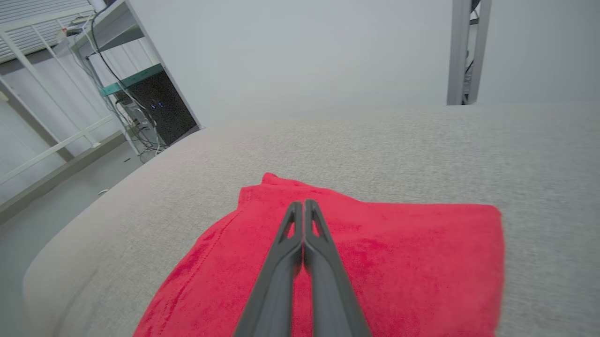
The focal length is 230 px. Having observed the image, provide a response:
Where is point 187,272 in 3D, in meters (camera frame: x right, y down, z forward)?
(-0.082, 0.078, 0.169)

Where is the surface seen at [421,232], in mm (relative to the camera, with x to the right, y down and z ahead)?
(73, 39, 135)

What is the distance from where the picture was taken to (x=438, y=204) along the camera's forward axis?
0.156 metres

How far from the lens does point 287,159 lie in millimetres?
328

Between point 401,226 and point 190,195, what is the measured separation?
29.7cm

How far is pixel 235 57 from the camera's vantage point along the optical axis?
744mm

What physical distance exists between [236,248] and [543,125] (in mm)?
328

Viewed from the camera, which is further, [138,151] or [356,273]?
[138,151]

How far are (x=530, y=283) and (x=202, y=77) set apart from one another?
96.3cm

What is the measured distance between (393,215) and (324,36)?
57.6cm

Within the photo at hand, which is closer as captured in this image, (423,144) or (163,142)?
(423,144)

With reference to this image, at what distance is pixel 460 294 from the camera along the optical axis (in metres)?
0.106

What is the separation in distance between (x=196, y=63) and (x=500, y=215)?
0.925 m

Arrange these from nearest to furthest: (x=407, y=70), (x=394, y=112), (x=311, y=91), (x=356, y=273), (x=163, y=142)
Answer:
(x=356, y=273)
(x=394, y=112)
(x=407, y=70)
(x=311, y=91)
(x=163, y=142)

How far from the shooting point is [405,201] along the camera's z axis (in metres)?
0.198

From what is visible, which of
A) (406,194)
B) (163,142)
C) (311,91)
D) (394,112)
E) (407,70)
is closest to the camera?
(406,194)

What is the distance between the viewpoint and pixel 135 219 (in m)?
0.336

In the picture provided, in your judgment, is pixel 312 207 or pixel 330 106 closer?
pixel 312 207

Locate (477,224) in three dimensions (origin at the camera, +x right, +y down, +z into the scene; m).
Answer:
(0.107, 0.034, 0.135)

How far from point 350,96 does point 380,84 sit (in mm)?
90

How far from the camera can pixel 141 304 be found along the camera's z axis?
21.0 cm

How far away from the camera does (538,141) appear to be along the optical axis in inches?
8.33

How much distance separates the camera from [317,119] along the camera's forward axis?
42.8cm
